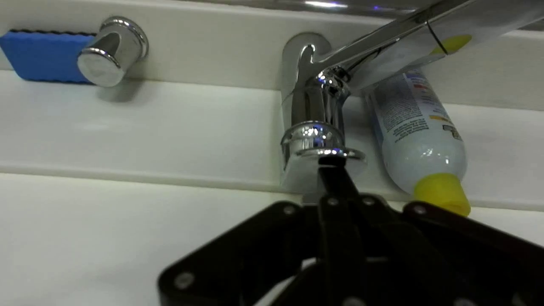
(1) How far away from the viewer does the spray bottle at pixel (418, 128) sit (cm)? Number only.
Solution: 26
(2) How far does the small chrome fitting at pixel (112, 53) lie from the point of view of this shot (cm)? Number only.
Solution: 31
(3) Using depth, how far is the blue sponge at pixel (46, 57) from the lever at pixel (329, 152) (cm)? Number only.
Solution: 34
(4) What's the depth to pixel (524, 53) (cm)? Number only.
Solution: 35
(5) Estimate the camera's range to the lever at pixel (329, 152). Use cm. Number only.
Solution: 22
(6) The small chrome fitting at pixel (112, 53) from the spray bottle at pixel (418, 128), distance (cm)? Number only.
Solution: 30
